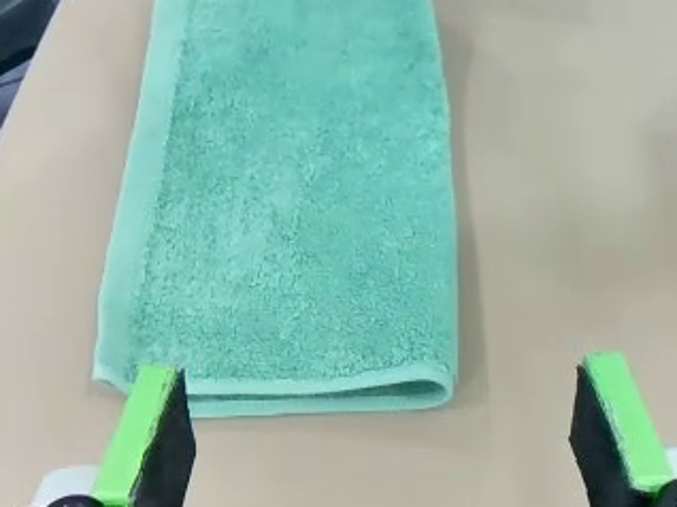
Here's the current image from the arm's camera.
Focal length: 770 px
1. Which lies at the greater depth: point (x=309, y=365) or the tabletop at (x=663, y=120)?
the tabletop at (x=663, y=120)
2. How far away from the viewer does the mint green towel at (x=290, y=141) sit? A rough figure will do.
438 mm
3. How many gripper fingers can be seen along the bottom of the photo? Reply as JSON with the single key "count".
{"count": 2}
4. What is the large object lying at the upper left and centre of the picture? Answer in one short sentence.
It is a folded mint green towel.
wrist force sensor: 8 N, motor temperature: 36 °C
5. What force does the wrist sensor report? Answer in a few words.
8 N
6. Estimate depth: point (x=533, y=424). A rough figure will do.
346 mm
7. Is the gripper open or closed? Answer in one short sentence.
The gripper is open.
